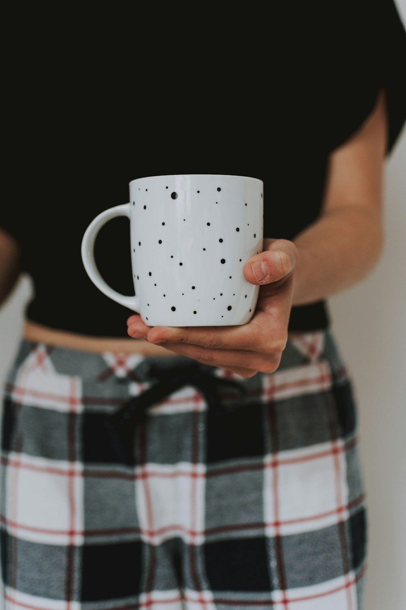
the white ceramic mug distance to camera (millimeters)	491
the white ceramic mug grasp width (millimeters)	116
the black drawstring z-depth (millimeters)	675
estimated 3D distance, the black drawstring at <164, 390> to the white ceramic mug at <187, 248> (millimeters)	215
